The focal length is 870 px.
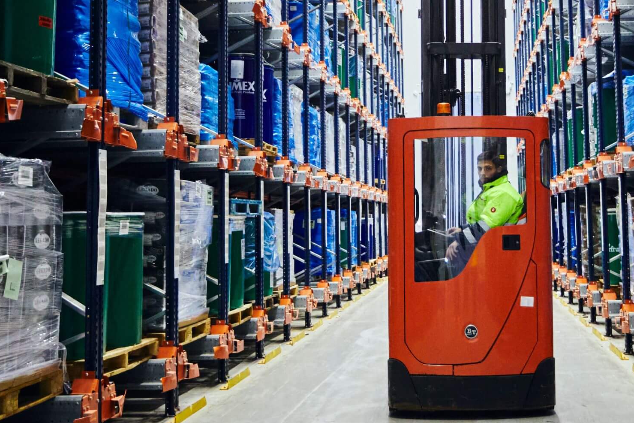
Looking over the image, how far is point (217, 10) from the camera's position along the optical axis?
7094mm

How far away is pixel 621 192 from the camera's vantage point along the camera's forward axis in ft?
24.0

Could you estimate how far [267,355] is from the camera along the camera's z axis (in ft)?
26.1

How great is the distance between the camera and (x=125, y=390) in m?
5.27

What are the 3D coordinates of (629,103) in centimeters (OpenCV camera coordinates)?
(283, -97, 755)

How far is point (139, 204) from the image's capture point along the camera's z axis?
5.81 metres

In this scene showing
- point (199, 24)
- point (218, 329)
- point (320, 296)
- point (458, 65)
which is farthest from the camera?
point (458, 65)

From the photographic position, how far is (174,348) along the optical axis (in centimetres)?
561

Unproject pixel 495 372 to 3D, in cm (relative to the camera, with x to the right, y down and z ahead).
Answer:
(111, 99, 537)

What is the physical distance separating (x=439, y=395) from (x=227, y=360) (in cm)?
215

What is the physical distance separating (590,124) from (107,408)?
681cm

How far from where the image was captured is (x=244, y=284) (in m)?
7.54

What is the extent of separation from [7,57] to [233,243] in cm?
339

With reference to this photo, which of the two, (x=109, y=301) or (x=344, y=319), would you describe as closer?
(x=109, y=301)

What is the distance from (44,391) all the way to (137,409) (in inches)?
69.3

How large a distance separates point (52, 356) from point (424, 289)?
2.23 meters

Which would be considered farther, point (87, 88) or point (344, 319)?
point (344, 319)

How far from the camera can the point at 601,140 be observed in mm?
8347

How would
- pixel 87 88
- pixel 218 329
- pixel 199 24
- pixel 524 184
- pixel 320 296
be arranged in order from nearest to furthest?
pixel 87 88 → pixel 524 184 → pixel 218 329 → pixel 199 24 → pixel 320 296

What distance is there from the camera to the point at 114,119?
4632mm

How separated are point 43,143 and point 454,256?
8.03 ft

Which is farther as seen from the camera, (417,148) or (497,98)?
(497,98)

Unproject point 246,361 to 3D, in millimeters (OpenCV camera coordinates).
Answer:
(-587, 1276, 7740)
